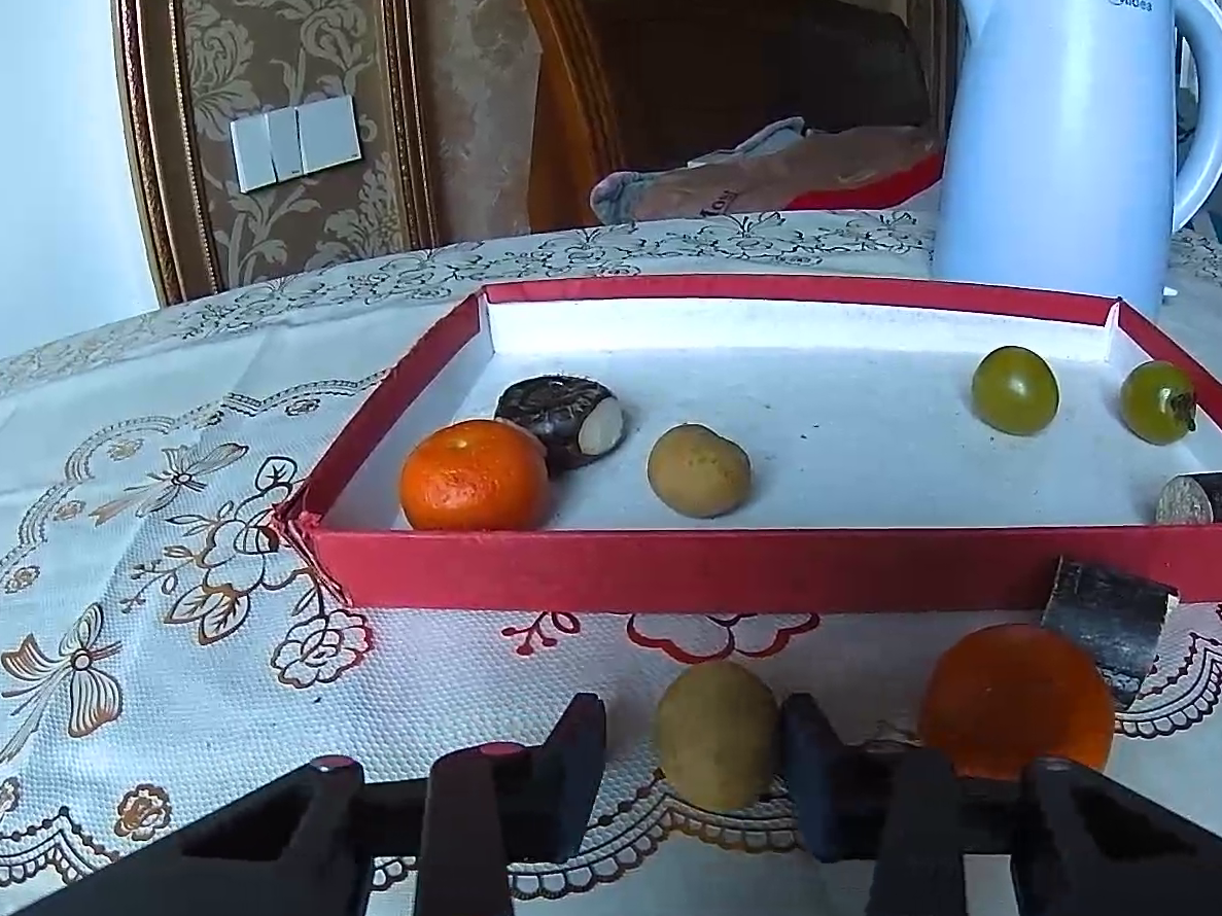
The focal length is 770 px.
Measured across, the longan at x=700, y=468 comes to three centimetres.
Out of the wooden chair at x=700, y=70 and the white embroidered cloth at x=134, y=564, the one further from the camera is the wooden chair.
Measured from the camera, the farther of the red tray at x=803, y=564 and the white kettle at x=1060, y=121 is the white kettle.
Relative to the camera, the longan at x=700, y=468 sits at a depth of twenty-three centimetres.
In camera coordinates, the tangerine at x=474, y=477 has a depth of twenty-one centimetres.
